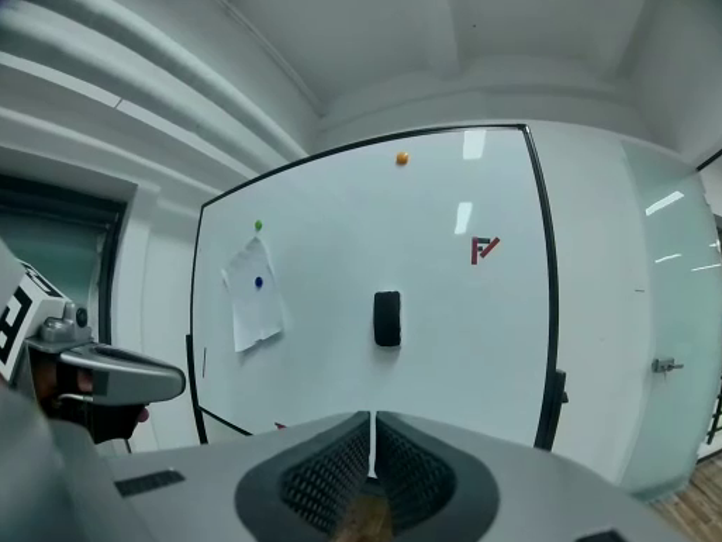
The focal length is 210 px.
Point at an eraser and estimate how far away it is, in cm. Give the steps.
Position in the image: (387, 318)
Opposite edges: (387, 290), (387, 347)
Span in the image = 347 - 290 = 57 px
Physical span ≈ 11.5 cm
Depth = focal length · physical span / span in the image = 210 · 11.5 / 57 = 42.4 cm
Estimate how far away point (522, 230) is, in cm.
37.2
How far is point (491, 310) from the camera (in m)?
0.39
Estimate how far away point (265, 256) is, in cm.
58.8
